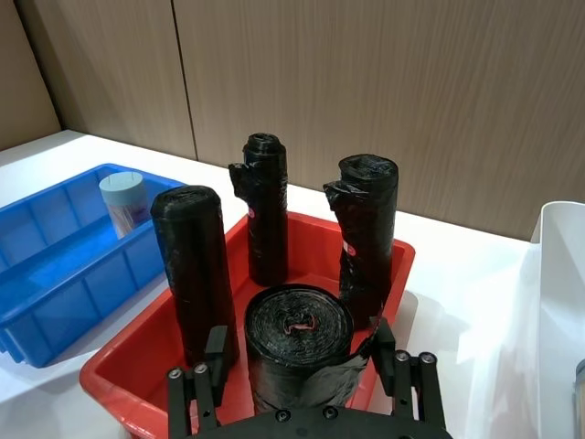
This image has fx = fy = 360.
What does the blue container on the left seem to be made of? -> Plastic
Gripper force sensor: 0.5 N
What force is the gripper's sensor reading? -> 0.5 N
distance camera the black roll at (299, 351)
Report lengths in cm. Digits only. -> 13.8
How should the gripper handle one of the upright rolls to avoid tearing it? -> Grip gently around its middle
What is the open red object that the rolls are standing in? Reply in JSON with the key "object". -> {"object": "tray"}
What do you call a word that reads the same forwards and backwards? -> A palindrome
